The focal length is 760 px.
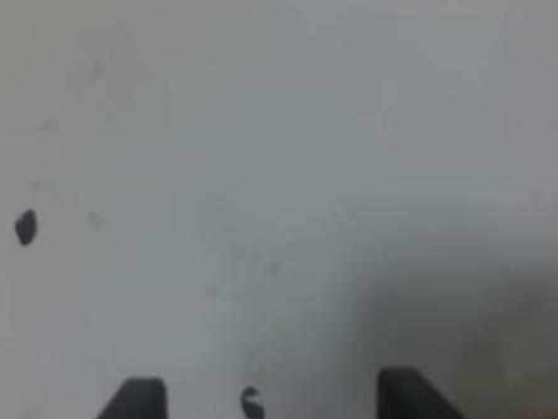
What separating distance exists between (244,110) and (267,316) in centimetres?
5.7

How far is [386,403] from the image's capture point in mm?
108

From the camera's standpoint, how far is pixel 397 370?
11.5 centimetres

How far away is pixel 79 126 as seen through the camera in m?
0.212

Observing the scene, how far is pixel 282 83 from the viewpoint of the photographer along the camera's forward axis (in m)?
0.213

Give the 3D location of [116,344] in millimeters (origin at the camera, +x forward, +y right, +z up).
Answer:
(196, -42, -35)

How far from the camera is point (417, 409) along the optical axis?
101mm

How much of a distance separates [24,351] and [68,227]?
0.113 ft

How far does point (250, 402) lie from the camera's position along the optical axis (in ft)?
0.627

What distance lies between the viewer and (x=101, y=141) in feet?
0.692

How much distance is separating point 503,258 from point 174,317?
0.085 meters

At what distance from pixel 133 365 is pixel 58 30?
3.88 inches

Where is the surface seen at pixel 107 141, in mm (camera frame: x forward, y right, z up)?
(211, -48, 19)

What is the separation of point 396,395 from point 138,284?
0.356 ft

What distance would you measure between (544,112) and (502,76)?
15 mm

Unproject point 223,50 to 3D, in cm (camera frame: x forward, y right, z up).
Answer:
(21.6, -1.6, 4.5)

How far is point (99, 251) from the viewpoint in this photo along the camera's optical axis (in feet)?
0.665

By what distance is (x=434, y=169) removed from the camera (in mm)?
205
